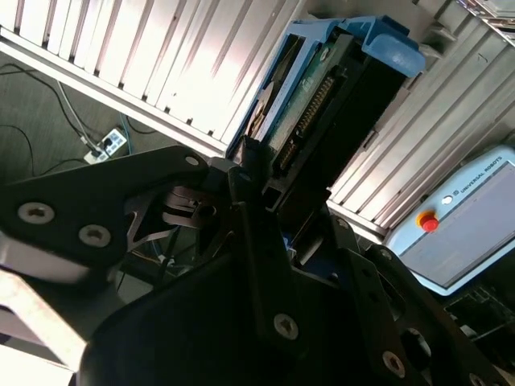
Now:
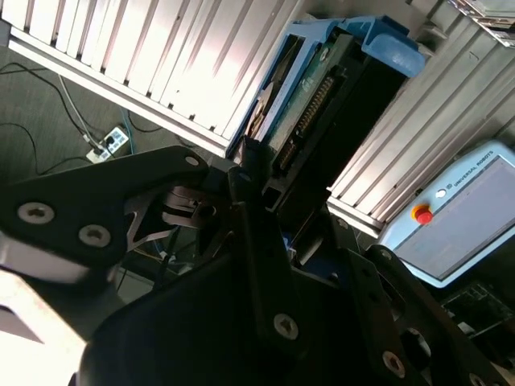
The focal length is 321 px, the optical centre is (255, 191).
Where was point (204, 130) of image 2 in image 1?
[202, 135]
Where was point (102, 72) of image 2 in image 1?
[96, 75]
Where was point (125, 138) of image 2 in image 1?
[123, 140]
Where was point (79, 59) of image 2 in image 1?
[72, 62]
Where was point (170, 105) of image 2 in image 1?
[167, 109]
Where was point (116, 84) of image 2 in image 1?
[110, 88]
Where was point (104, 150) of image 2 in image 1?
[101, 152]
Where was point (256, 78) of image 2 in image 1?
[256, 79]
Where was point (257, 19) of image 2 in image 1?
[258, 19]
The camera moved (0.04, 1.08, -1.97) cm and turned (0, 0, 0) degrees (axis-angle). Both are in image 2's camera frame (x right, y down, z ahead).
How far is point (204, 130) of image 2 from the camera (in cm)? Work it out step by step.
Same point in image 1: (202, 135)
Lens distortion: small
Without the rotation = (202, 135) rotated by (0, 0, 0) degrees = (202, 135)
Parallax in y = 135 - 130 = 5 px, too small to triangulate
Depth by eye ~ 56.7 cm
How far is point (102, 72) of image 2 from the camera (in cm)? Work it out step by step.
Same point in image 1: (96, 75)
Lens distortion: small
Without the rotation = (96, 75) rotated by (0, 0, 0) degrees = (96, 75)
Parallax in x = 96 - 102 = -6 px, too small to triangulate
Depth by eye ~ 52.2 cm
